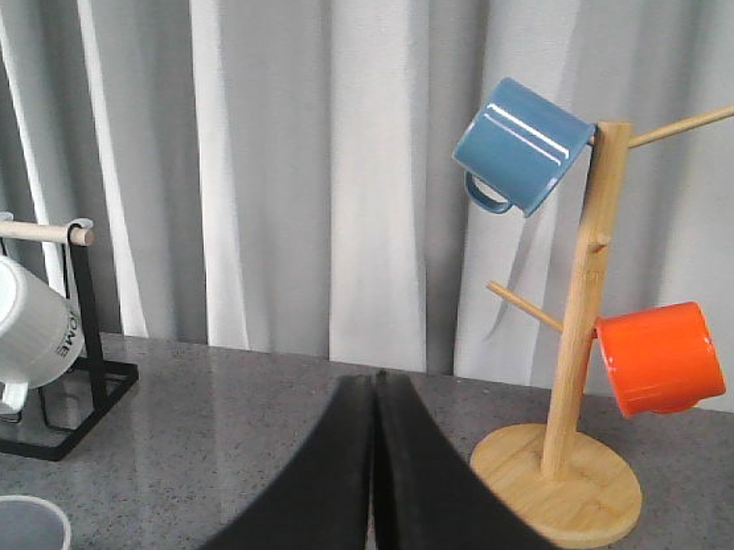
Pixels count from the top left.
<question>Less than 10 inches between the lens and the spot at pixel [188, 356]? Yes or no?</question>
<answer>no</answer>
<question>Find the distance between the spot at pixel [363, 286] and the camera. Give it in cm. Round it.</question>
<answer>66 centimetres</answer>
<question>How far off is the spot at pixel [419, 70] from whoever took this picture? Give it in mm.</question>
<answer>555 millimetres</answer>
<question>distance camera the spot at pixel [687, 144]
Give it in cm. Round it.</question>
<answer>54 centimetres</answer>
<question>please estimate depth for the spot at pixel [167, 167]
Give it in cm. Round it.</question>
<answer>68 centimetres</answer>
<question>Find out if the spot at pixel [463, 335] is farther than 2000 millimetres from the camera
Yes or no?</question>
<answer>no</answer>
